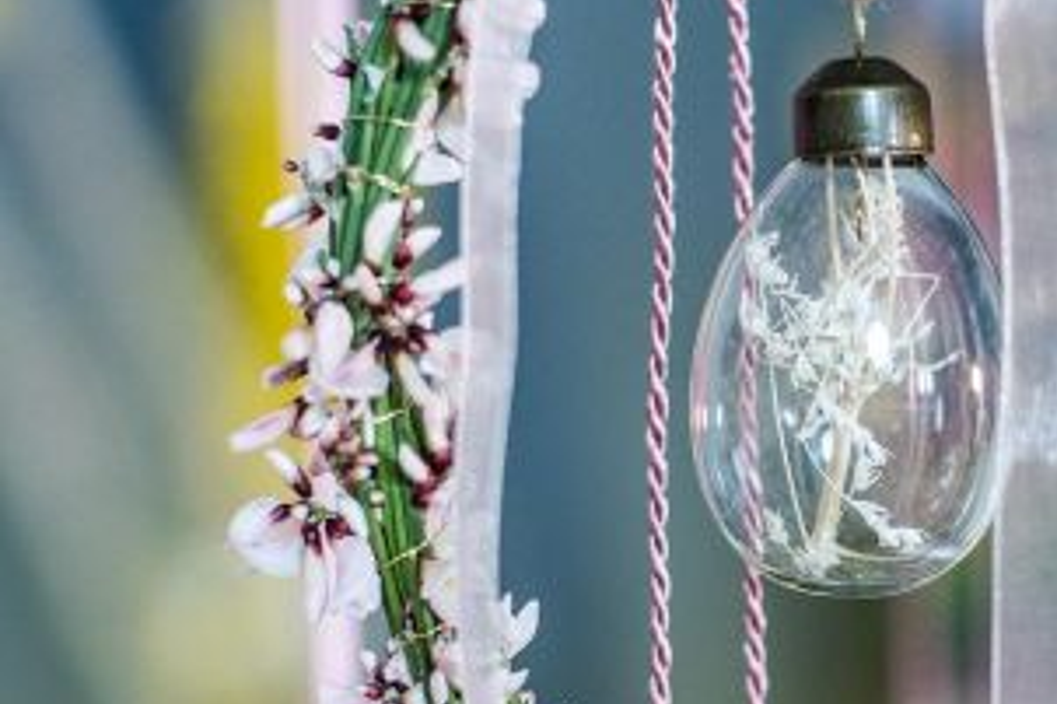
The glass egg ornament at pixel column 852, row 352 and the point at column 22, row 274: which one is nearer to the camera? the glass egg ornament at pixel column 852, row 352
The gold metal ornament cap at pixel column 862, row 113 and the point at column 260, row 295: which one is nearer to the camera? the gold metal ornament cap at pixel column 862, row 113
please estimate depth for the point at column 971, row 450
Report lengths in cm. 44.0 cm
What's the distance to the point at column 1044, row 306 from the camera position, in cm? 41.7 cm
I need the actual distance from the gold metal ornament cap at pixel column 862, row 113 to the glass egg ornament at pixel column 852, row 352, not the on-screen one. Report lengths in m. 0.027 m
